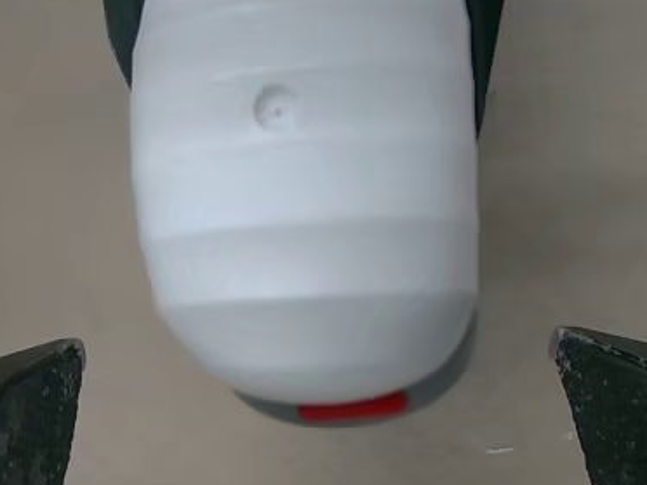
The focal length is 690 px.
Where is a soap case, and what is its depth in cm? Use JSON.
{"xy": [301, 167], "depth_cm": 10.2}
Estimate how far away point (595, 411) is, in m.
0.089
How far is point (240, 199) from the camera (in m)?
0.104
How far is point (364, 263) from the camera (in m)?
0.102
